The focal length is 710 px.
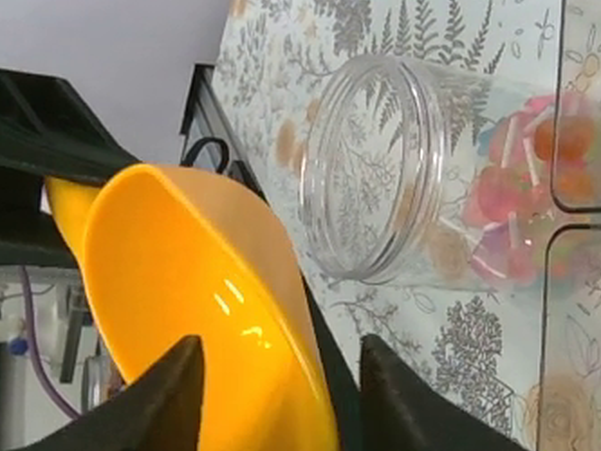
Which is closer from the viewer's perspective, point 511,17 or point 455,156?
point 455,156

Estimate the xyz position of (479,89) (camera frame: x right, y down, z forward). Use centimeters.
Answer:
(8.1, -6.2, 32.5)

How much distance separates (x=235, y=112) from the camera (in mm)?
724

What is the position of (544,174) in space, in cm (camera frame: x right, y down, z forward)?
(9.2, -1.9, 26.9)

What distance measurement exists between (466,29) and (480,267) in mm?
145

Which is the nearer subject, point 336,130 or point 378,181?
point 378,181

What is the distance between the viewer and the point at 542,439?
29.2 cm

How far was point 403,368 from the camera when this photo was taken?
0.119 metres

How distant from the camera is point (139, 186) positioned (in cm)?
18.1

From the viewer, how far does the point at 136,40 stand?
82.4cm

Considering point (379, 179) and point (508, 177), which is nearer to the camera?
point (379, 179)

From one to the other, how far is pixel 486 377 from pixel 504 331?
2.5 cm

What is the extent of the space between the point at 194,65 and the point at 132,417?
804 millimetres

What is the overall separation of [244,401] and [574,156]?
0.564 feet

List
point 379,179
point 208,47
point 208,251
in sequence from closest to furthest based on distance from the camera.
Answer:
point 208,251 < point 379,179 < point 208,47

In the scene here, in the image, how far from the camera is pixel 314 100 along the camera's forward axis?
1.776 ft

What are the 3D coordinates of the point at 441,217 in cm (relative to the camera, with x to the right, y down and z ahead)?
(4.9, -0.3, 24.6)

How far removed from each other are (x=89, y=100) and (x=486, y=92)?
0.633 meters

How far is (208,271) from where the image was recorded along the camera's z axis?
18.0 cm

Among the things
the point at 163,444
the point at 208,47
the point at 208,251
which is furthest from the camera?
the point at 208,47

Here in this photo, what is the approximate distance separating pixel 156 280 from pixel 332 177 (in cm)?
10.9

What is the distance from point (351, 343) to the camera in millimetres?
453

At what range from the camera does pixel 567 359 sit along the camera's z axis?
287 mm
